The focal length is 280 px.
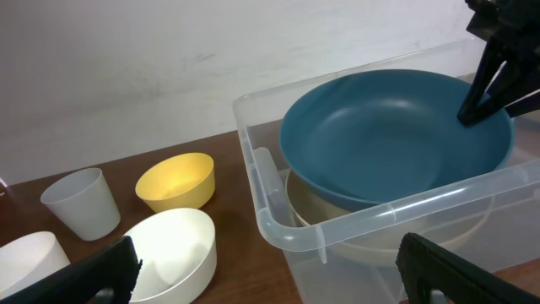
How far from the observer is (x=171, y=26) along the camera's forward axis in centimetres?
52.7

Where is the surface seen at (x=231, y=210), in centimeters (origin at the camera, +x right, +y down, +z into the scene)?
(-5.6, 8.2, 38.8)

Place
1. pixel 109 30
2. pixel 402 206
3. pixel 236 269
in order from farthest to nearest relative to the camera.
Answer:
pixel 109 30 > pixel 236 269 > pixel 402 206

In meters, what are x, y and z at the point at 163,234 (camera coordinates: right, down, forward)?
(-0.133, 0.100, 0.335)

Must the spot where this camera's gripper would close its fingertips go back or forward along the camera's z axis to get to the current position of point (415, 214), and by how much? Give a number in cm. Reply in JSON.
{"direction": "forward", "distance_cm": 6.7}

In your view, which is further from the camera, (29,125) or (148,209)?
(29,125)

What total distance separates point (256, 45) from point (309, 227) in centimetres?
48.0

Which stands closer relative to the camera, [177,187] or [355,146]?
[355,146]

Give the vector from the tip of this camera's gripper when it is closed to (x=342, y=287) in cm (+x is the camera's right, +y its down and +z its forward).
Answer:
(5.6, 6.9, 11.2)

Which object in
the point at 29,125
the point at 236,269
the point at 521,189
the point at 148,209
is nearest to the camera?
the point at 521,189

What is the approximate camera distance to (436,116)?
11.32 inches

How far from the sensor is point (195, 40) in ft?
1.78

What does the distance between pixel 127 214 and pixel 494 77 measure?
50.0 centimetres

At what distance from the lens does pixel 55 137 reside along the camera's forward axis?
23.79 inches

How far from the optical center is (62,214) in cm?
35.9

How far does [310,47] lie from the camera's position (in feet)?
1.88

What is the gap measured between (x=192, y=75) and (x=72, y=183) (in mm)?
300

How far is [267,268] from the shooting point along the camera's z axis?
0.959 ft

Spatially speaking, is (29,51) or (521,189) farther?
(29,51)

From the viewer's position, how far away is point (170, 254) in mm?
333

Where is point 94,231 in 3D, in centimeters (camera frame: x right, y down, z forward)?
(-25.1, 11.2, 38.4)

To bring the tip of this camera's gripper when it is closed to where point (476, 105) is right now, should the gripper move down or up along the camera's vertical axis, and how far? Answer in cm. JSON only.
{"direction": "up", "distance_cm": 7.7}

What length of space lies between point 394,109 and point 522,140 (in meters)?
0.21

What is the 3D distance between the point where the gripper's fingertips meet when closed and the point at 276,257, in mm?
224

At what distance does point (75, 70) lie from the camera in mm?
547

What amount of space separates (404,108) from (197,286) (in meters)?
0.29

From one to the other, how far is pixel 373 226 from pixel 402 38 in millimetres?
562
